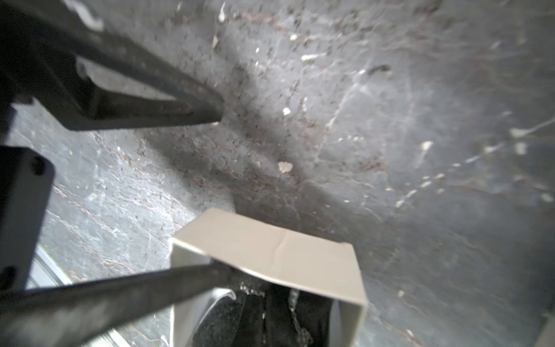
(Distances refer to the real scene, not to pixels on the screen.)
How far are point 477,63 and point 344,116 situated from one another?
0.052 metres

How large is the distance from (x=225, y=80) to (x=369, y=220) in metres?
0.103

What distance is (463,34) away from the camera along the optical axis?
3.26 inches

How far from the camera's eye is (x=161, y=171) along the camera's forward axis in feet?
0.417

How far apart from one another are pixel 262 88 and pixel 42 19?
78 mm

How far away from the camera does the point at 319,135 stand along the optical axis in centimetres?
10.1

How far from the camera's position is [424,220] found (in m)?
0.095

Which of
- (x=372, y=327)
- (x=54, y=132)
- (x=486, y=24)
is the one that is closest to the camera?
(x=486, y=24)

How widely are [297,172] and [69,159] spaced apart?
7.18 inches

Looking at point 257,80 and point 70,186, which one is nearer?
point 257,80

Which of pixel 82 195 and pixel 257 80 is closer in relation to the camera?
pixel 257 80

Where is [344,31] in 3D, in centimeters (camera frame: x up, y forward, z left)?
(6.1, 9.2, -3.0)

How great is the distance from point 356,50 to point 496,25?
0.049 m

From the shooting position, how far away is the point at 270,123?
106mm

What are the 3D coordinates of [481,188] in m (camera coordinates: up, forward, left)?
(-0.006, 0.088, -0.087)

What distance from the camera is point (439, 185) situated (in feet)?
0.301

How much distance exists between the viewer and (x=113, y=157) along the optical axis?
0.446 feet

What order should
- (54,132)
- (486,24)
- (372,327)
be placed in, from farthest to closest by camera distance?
(54,132) > (372,327) > (486,24)

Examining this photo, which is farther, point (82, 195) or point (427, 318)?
point (82, 195)

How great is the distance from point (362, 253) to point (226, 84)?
0.112 metres

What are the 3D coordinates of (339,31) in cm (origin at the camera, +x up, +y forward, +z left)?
(6.1, 9.3, -2.8)

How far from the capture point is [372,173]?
9.7 centimetres

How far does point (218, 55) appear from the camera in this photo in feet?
0.352
